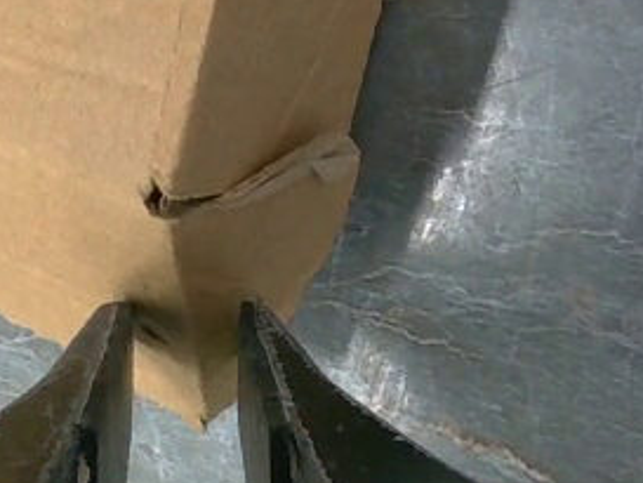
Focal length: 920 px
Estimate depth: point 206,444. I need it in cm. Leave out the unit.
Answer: 19.0
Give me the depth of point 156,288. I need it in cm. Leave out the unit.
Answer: 13.6
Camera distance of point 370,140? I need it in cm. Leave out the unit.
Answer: 16.6
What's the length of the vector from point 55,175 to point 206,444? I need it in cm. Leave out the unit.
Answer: 7.8
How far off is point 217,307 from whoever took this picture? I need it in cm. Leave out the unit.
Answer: 14.0
